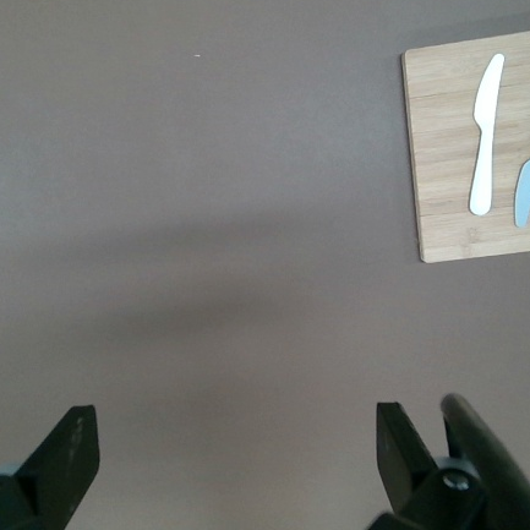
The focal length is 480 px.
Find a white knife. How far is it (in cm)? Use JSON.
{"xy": [480, 200], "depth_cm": 52.7}
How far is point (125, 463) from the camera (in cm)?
62.0
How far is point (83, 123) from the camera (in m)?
0.560
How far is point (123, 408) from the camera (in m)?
0.609
